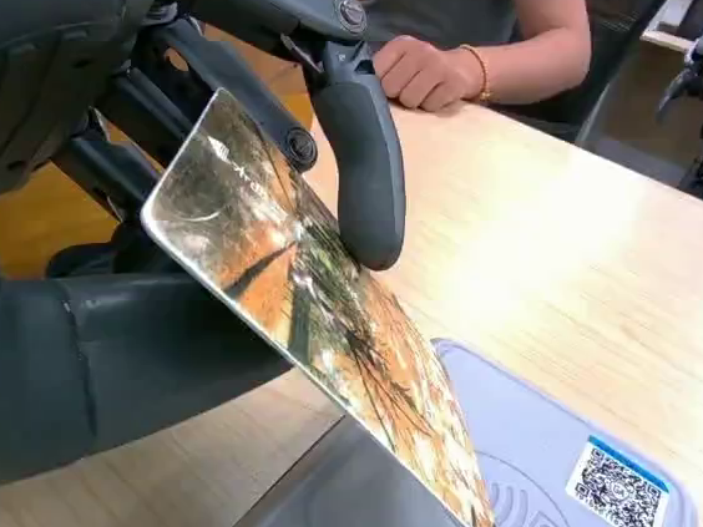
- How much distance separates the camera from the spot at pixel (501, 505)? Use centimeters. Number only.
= 12.1
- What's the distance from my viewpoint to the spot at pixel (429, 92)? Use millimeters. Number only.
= 466
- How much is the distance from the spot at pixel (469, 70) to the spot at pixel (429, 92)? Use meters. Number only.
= 0.069
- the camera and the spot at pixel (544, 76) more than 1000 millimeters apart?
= No
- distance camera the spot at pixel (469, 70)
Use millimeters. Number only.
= 507
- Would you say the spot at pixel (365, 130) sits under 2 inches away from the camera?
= No
